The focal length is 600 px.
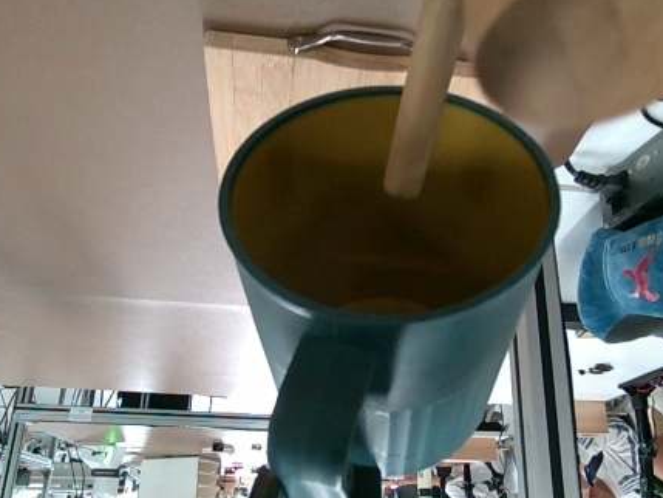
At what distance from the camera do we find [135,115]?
1.775 ft

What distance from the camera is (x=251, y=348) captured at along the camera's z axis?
4.012 feet

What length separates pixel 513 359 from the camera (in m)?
0.532

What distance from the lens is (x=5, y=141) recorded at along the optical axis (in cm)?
58.4

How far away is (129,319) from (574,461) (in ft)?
2.669

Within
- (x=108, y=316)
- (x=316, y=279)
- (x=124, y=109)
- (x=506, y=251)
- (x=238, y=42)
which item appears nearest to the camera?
(x=506, y=251)

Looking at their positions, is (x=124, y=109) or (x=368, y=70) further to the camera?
(x=124, y=109)

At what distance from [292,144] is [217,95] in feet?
1.114

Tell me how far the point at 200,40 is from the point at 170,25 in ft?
0.076

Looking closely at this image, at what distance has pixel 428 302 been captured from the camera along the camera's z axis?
0.213 metres

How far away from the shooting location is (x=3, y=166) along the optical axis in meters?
0.624

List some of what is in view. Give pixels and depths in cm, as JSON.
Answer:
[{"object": "peg", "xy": [422, 57], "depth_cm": 12.1}, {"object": "cup", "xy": [397, 367], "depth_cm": 12.9}]

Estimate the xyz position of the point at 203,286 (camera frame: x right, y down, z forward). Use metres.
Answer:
(-0.193, 0.058, 0.910)

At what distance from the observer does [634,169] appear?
0.580m

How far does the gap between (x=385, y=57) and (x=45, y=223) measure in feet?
1.597

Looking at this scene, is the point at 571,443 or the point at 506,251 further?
the point at 571,443

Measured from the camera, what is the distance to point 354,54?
18.01 inches

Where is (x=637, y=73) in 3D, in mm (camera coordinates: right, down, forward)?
(31, -18, 61)
